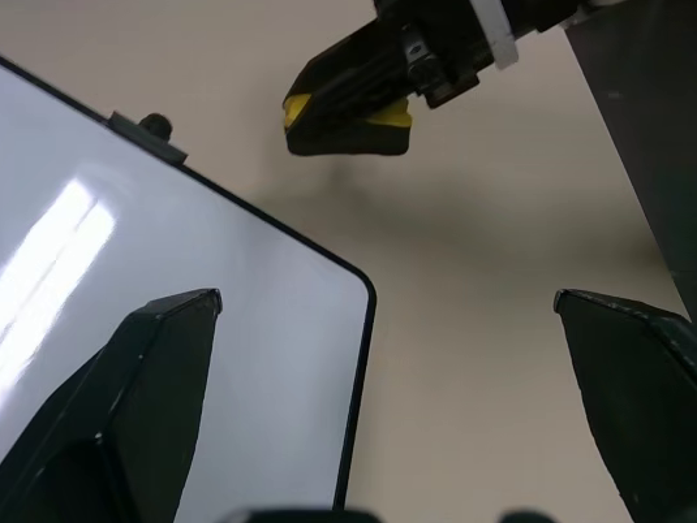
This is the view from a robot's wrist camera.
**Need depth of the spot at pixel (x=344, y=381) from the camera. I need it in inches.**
8.7 in.

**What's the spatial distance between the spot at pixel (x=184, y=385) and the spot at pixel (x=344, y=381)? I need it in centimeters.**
14.4 cm.

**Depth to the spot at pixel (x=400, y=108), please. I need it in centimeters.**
25.9 cm.

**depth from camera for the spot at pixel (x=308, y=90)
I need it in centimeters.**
26.4 cm.

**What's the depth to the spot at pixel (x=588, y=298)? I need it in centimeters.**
9.3 cm.

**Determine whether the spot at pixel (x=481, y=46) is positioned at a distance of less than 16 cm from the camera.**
No.

